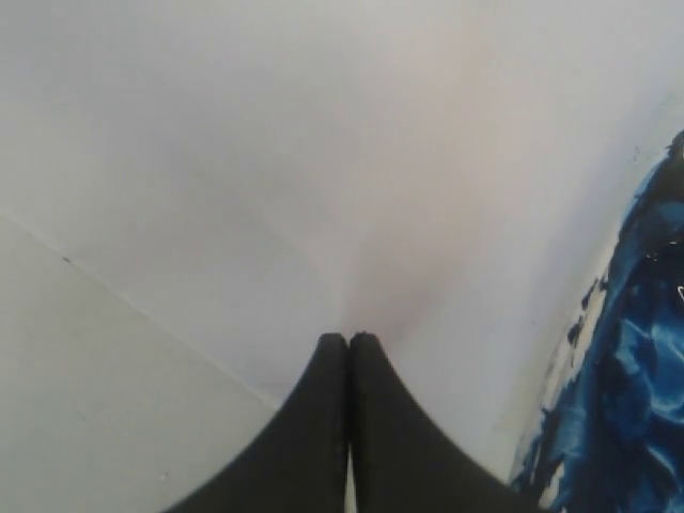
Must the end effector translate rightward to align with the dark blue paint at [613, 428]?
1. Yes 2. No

1

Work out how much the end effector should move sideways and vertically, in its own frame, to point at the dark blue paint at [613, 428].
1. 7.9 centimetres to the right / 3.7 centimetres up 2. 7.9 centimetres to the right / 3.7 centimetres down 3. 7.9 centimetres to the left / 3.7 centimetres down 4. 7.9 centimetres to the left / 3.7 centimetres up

2

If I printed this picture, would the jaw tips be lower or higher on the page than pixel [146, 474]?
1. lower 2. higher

2

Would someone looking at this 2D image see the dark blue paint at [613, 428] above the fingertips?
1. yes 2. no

2

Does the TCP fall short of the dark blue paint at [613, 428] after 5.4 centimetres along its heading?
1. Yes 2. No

2

